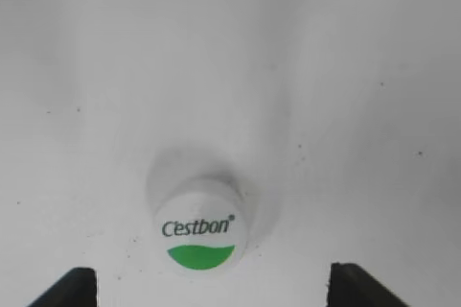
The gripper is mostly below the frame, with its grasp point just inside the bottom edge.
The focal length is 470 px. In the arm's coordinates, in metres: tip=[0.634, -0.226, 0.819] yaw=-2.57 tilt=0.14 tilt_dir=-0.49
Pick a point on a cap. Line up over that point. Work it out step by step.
Cap: at (198, 233)
Where the gripper would land: (217, 275)
Error right in the image: about -0.005 m
Error up in the image: about 0.013 m
Image right, in the arm's axes = (cos(yaw), sin(yaw)) = (cos(-2.57), sin(-2.57)) = (-0.841, -0.541)
Image up, in the arm's axes = (-sin(yaw), cos(yaw)) = (0.541, -0.841)
Move = error right * image right + error up * image up = -0.005 * (-0.841, -0.541) + 0.013 * (0.541, -0.841) = (0.011, -0.008) m
New position = tip + move = (0.634, -0.226) + (0.011, -0.008) = (0.645, -0.234) m
Distance to move = sqrt(0.011^2 + (-0.008)^2) = 0.014 m
Lined up to begin with (within 0.02 m)? 0.014 < 0.02, so yes
